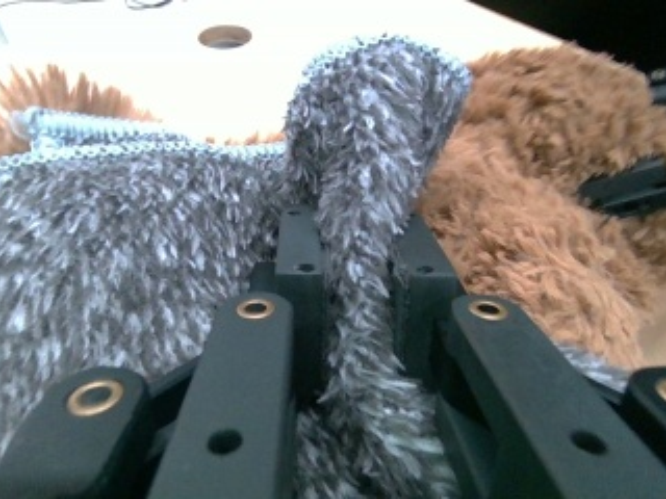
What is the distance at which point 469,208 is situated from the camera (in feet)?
0.525

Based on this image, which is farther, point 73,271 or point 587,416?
point 73,271

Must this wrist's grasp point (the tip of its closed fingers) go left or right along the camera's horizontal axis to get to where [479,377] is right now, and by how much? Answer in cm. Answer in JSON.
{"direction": "right", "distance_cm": 1.9}

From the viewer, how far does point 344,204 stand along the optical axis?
3.79 inches

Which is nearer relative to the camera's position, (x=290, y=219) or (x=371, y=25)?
(x=290, y=219)

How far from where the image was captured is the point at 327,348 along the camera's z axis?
0.088 meters

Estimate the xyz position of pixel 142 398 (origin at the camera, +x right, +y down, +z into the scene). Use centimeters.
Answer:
(-2.6, 2.0, 6.0)

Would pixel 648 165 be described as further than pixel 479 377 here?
Yes

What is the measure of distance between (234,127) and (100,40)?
0.178 metres

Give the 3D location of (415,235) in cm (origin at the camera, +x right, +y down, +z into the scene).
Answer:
(1.7, -0.3, 9.7)

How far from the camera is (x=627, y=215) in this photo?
18.1 centimetres

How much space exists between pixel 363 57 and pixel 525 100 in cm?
11.1

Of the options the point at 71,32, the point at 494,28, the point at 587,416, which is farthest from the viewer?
the point at 494,28

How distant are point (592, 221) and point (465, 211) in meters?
0.056

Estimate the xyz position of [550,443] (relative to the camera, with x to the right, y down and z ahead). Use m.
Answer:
(0.024, 0.021, 0.050)

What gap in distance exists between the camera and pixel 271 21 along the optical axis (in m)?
0.425

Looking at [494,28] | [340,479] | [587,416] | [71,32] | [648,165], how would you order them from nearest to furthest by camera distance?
[587,416] → [340,479] → [648,165] → [71,32] → [494,28]

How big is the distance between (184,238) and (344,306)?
51 millimetres

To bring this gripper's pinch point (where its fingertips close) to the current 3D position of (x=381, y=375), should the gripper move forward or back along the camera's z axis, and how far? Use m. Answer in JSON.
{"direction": "back", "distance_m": 0.026}

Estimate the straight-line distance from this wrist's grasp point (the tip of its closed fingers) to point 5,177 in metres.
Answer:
0.085

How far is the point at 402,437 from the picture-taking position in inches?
2.91

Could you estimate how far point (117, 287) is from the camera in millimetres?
105

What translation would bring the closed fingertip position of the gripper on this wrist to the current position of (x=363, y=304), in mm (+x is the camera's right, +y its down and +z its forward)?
(5, 15, -20)

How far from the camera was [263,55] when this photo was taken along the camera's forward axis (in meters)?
0.384

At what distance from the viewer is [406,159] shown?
10.0 cm

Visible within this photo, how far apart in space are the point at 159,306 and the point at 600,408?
0.092 metres

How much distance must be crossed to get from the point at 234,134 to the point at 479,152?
0.188 metres
